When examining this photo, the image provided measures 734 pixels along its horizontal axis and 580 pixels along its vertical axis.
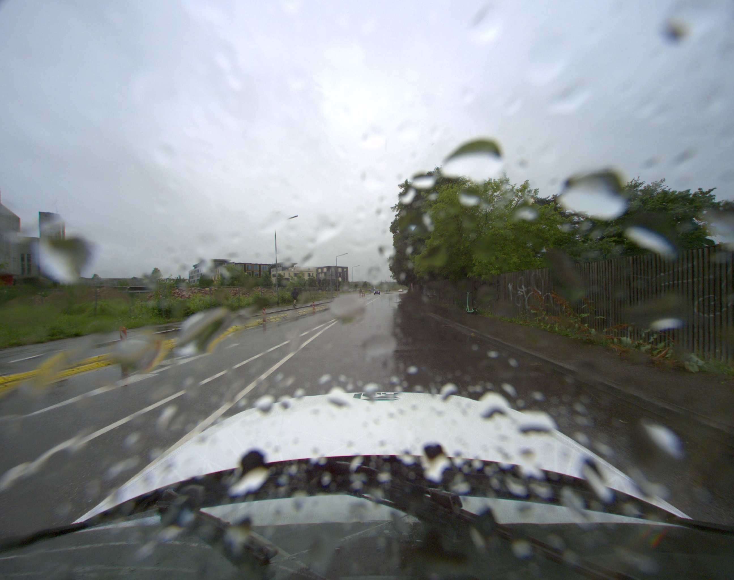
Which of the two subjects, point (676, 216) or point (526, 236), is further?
point (676, 216)

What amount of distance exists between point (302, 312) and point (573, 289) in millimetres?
15540

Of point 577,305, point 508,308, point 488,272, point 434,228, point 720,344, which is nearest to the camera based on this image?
point 720,344

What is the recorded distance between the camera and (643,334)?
5973mm

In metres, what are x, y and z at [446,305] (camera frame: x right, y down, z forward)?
(5.54, 1.25, 20.53)

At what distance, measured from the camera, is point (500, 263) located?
44.7ft

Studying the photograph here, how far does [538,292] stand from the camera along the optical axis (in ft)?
30.1

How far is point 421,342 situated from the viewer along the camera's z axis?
7.63m

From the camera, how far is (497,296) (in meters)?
13.1

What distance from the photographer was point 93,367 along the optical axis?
19.2ft

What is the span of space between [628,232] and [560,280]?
179ft

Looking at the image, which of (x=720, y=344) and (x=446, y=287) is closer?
(x=720, y=344)

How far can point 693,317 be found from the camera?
5.05 metres

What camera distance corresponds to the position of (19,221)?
247 ft

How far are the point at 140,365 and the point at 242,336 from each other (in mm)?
6631

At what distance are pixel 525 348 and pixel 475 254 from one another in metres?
9.57

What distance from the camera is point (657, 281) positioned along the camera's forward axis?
570 centimetres

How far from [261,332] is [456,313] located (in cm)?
1028

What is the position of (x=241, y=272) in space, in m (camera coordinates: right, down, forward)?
(-34.56, -4.03, 72.65)

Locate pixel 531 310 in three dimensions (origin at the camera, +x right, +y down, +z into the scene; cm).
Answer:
(595, 83, 1028)

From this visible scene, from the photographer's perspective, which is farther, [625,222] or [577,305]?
[625,222]

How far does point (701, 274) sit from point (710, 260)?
0.90ft

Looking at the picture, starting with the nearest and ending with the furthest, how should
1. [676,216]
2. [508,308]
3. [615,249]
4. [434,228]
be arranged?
[508,308] → [434,228] → [615,249] → [676,216]
